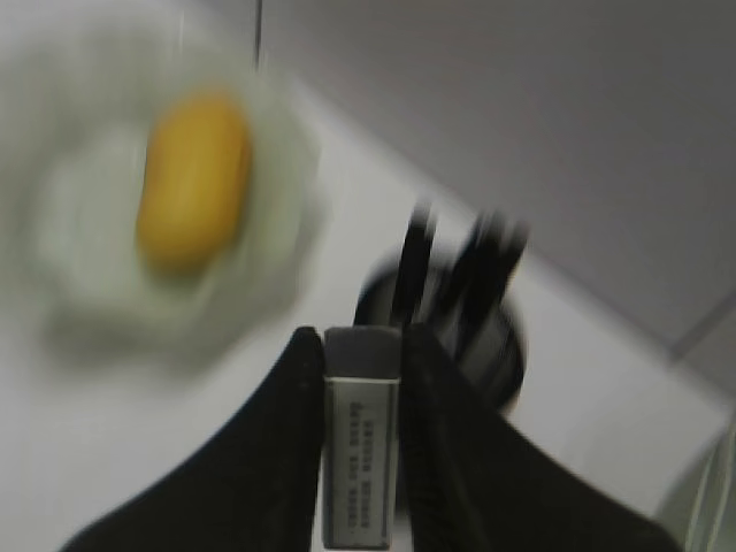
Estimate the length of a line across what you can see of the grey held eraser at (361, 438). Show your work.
Real size ≈ 1.3 cm
Endpoints: (325, 437), (397, 439)
Apparent size = √((397 − 325)² + (439 − 437)²) = 72 px
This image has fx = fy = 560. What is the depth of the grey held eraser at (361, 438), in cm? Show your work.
Distance = focal length × real size / apparent size = 560 × 1.3 / 72 = 10.1 cm
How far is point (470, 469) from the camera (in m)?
0.07
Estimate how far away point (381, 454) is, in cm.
10.5
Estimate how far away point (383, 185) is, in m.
0.44
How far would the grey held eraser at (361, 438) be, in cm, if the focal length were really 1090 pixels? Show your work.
Distance = focal length × real size / apparent size = 1090 × 1.3 / 72 = 19.7 cm
